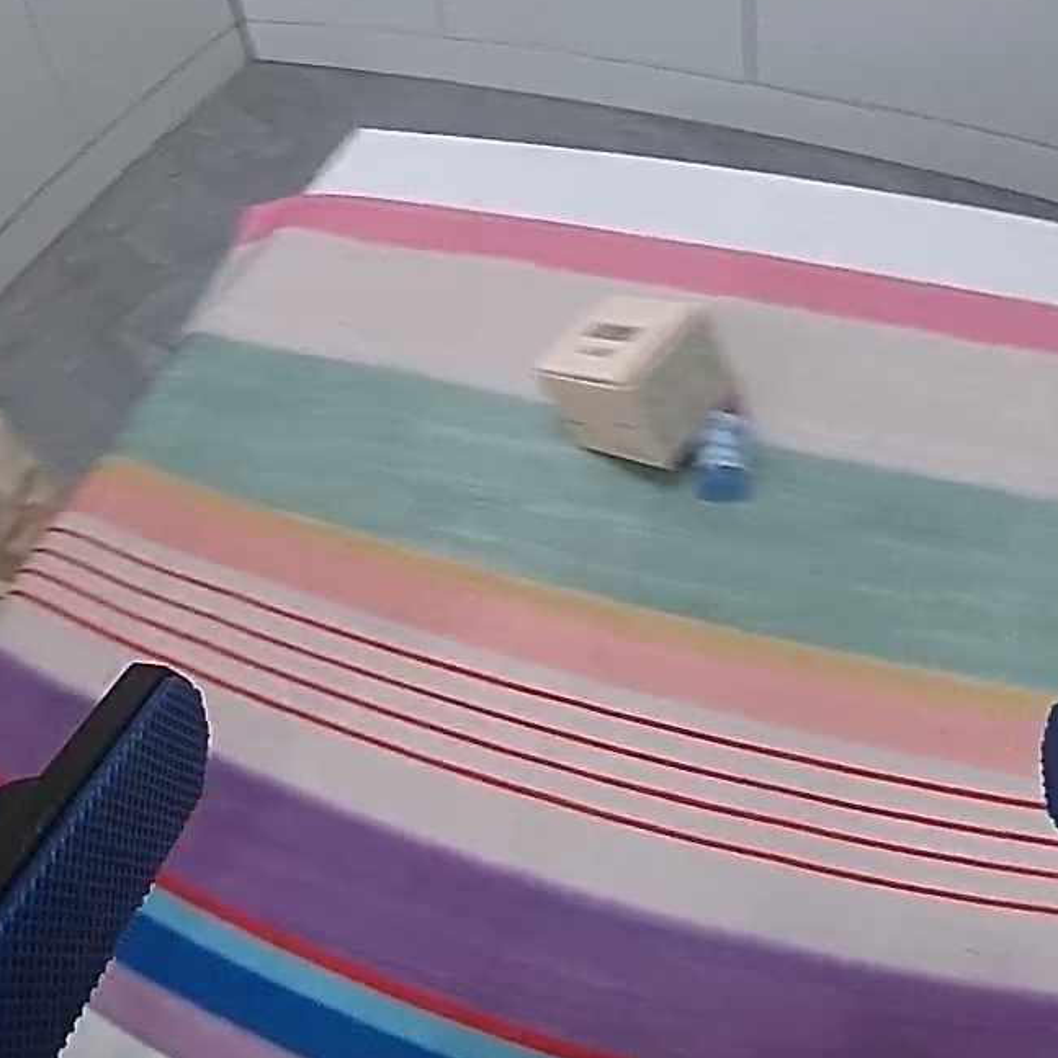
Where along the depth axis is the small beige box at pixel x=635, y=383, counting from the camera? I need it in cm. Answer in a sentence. The small beige box at pixel x=635, y=383 is at a depth of 36.5 centimetres.
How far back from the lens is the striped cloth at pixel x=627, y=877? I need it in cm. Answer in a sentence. The camera is separated from the striped cloth at pixel x=627, y=877 by 29.9 centimetres.
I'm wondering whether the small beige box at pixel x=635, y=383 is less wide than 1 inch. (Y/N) N
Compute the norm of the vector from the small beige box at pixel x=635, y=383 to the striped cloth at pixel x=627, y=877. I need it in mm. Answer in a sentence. Measured point to point, the small beige box at pixel x=635, y=383 and the striped cloth at pixel x=627, y=877 are 173 millimetres apart.
